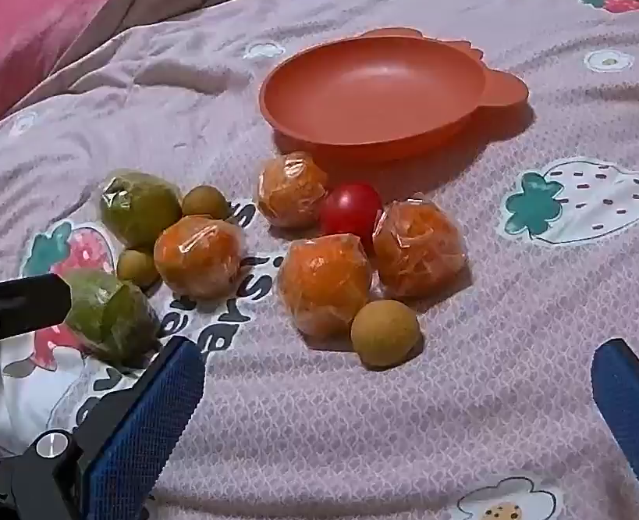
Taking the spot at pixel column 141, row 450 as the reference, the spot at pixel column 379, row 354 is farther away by 9.1 cm.
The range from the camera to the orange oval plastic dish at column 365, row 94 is 29.4 cm.
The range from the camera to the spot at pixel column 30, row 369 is 22.1 cm.
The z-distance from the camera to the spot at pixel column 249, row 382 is 18.6 cm.
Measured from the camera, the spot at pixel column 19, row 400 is 20.8 cm away.
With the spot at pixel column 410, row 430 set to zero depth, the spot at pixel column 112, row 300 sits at 4.7 cm.
